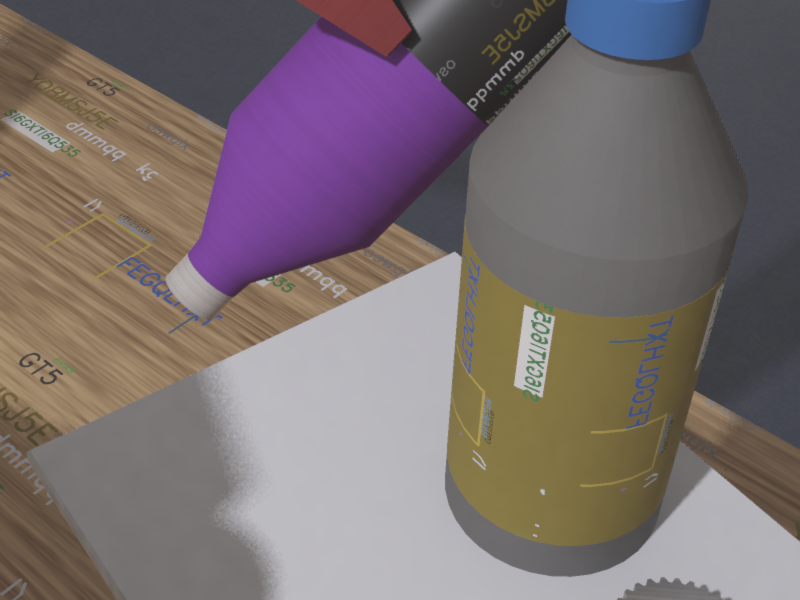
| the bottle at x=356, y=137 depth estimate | 485 mm. |
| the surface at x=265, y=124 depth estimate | 495 mm. |
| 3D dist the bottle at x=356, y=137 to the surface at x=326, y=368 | 129 mm. |
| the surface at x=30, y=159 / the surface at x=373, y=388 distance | 656 mm. |
